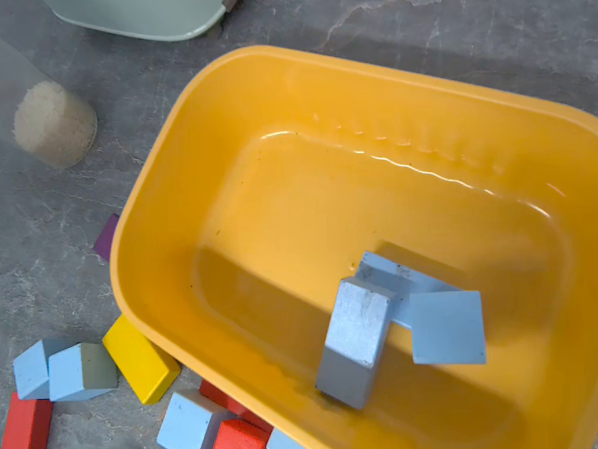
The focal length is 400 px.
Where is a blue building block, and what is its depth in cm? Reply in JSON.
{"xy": [194, 417], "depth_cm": 22.8}
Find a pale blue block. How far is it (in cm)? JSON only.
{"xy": [32, 368], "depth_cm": 28.2}
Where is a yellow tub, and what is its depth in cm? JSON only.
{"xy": [316, 160], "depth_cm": 26.6}
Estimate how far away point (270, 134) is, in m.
0.282
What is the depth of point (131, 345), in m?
0.276
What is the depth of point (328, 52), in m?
0.290
